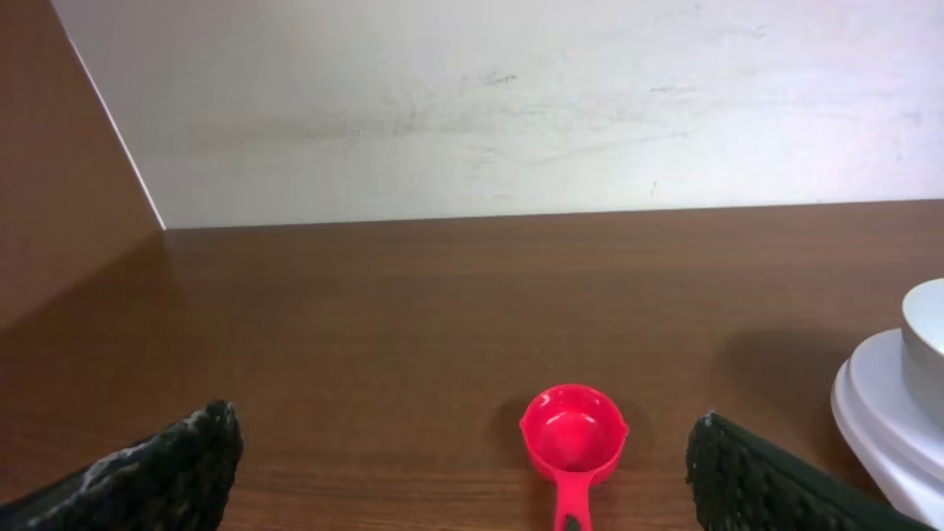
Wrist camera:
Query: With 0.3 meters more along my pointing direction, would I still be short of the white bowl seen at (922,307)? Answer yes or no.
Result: No.
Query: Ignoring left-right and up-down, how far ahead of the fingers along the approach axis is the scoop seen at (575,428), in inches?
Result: The scoop seen at (575,428) is 6 inches ahead.
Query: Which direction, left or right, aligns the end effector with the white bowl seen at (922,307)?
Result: Right, no doubt.
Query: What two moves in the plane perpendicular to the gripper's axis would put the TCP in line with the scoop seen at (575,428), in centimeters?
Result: Move the gripper 6 centimeters to the right and 15 centimeters down.
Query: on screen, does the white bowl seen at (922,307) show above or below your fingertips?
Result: In the camera image, the white bowl seen at (922,307) is above the fingertips.
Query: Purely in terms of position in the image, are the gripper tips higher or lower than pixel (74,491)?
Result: In the image, the gripper tips appear higher than pixel (74,491).
